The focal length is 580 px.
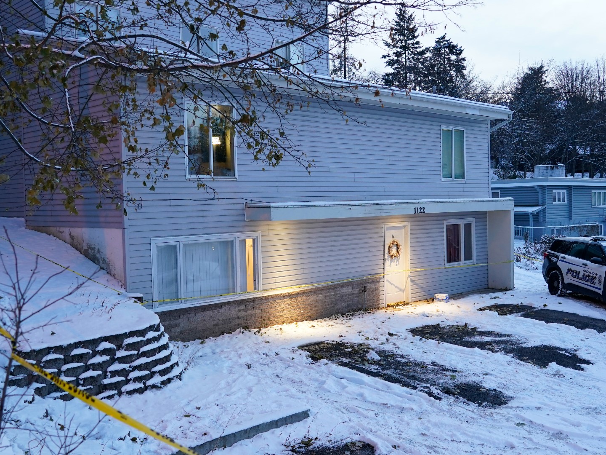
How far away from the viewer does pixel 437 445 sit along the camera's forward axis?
6901 millimetres

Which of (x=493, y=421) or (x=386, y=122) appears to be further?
(x=386, y=122)

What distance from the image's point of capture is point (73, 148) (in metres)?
7.71

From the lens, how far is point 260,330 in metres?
13.0

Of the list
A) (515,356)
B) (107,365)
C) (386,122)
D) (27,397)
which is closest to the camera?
(27,397)

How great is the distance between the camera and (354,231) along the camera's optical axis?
15215 mm

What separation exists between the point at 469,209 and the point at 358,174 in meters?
3.88

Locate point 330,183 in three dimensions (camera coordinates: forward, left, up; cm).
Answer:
(1452, -68, 110)

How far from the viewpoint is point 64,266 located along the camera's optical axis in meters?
11.6

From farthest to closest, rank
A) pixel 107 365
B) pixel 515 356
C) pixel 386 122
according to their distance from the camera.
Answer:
pixel 386 122 > pixel 515 356 > pixel 107 365

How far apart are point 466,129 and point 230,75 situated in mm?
10929

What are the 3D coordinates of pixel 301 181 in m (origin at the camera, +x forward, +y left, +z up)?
(13.94, 0.02, 1.09)

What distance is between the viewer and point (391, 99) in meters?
15.3

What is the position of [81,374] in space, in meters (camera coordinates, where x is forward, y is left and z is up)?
(8.12, 3.04, -2.02)

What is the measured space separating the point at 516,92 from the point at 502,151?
277 inches

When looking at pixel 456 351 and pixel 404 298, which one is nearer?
pixel 456 351

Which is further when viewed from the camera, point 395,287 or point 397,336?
point 395,287

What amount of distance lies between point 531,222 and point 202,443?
32024mm

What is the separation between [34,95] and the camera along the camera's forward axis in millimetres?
13296

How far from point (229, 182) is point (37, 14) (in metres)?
6.43

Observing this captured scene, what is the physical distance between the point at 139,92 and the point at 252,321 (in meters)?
5.40

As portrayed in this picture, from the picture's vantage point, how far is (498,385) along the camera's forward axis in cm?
912

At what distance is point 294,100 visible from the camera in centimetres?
1374
